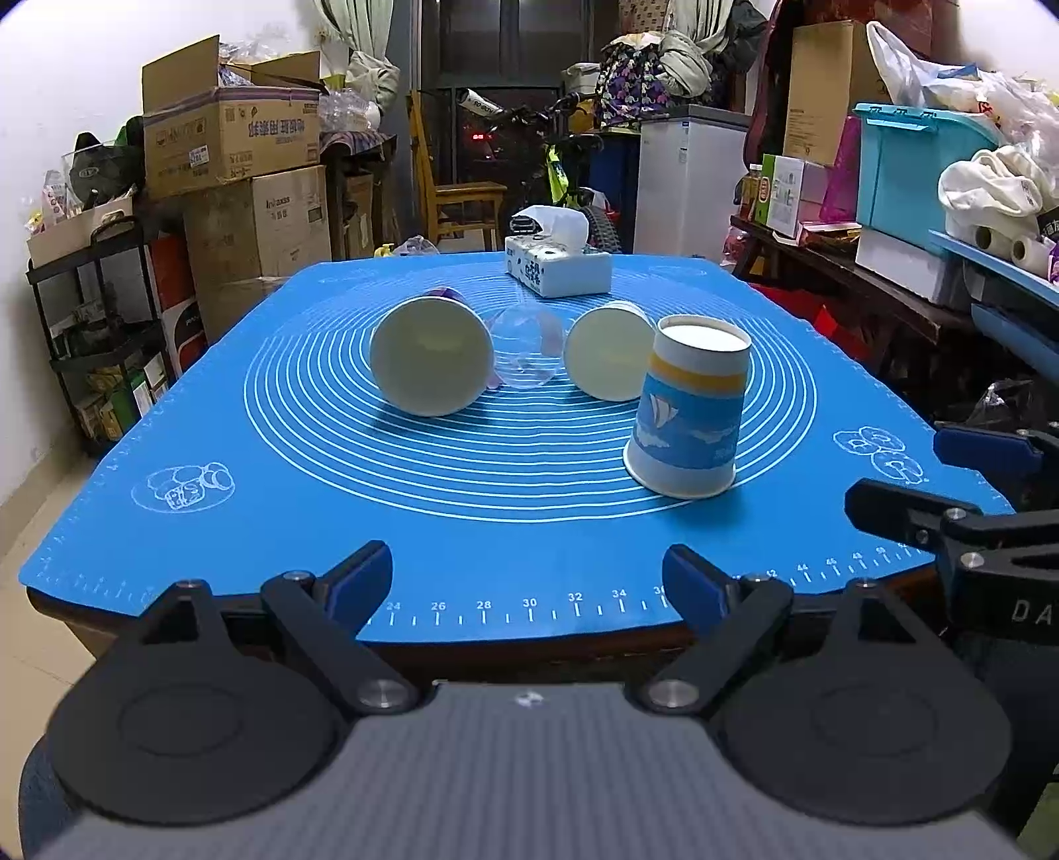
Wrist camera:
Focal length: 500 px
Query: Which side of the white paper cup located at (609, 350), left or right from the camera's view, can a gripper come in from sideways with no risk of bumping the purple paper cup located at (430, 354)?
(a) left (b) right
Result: (b) right
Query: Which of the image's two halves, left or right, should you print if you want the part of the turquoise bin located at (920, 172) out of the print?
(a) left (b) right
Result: (a) left
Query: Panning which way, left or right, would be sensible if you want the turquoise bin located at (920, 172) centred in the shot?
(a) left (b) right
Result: (b) right
